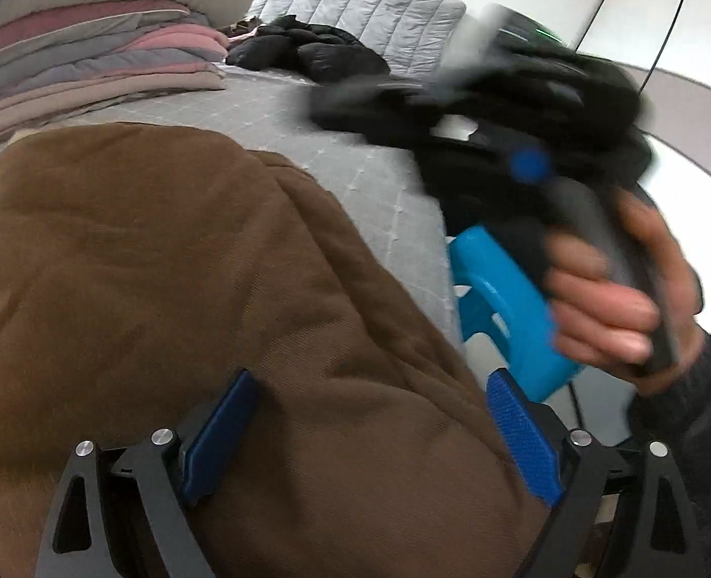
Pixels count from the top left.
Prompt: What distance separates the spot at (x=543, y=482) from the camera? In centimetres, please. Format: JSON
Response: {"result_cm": 6.2}

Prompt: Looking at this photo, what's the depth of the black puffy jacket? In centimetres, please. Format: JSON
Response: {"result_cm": 86.0}

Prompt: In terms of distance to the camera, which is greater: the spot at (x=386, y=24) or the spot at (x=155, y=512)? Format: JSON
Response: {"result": "spot at (x=386, y=24)"}

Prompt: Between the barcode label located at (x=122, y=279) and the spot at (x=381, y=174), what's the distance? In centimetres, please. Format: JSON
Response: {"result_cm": null}

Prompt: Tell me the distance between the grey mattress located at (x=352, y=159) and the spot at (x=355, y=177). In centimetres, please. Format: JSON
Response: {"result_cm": 7.6}

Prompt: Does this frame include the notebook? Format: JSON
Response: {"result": false}

